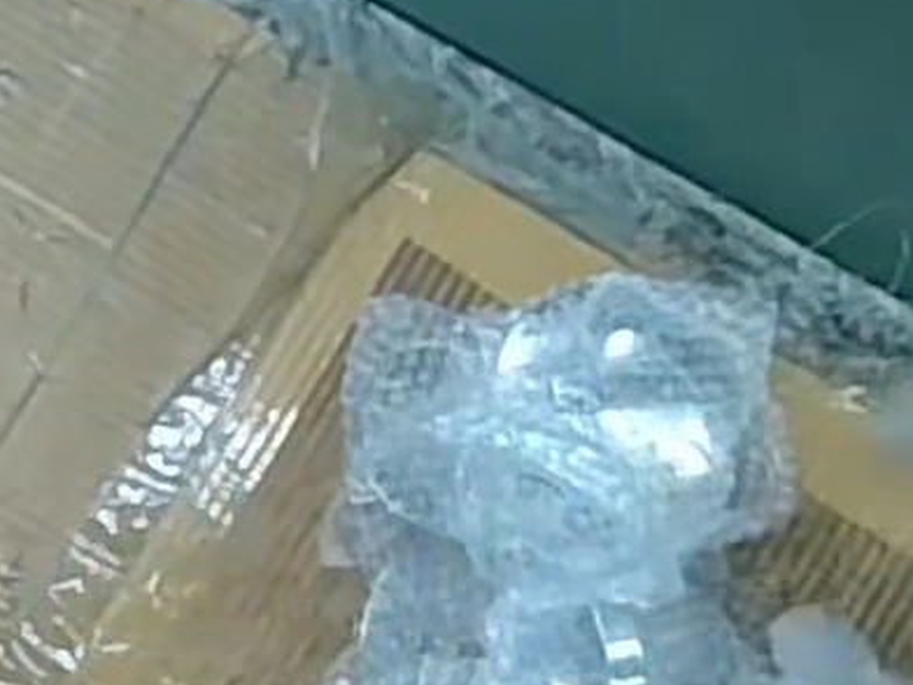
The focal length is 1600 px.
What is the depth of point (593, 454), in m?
0.514
